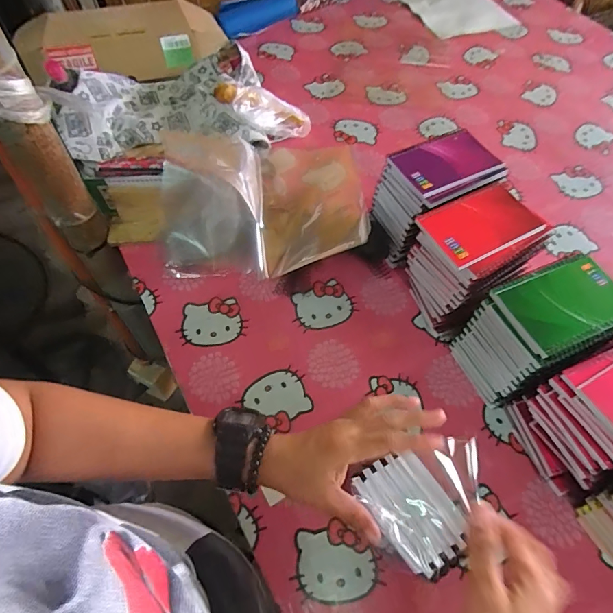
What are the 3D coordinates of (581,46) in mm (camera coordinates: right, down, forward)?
(631, -596, 956)

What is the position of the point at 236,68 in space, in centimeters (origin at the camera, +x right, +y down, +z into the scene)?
(-12.1, -41.4, 72.5)

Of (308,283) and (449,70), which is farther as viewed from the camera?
(449,70)

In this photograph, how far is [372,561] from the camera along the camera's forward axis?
42.8 centimetres

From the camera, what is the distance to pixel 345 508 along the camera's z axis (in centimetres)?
33.1

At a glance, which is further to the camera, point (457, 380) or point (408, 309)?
point (408, 309)

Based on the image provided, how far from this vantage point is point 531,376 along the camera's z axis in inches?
17.10

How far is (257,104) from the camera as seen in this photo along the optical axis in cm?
71.5

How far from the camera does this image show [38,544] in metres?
0.193

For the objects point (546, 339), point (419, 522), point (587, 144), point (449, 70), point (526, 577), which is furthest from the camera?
point (449, 70)

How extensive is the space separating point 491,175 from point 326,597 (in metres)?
0.519

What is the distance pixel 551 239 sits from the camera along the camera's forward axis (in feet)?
2.148

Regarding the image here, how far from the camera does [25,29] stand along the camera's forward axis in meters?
0.774

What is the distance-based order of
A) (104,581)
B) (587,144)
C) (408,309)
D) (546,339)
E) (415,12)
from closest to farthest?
(104,581) → (546,339) → (408,309) → (587,144) → (415,12)

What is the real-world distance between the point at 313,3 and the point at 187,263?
2.743ft

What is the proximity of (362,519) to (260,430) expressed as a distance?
108 millimetres

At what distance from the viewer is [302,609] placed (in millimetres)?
408

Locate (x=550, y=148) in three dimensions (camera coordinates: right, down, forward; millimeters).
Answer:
(450, -291, 767)

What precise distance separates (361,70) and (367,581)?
0.920m

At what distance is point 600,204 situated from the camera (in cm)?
69.6

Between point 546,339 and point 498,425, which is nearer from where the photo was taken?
point 546,339

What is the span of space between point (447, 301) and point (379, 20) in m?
0.832

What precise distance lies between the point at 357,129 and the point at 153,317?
0.511m
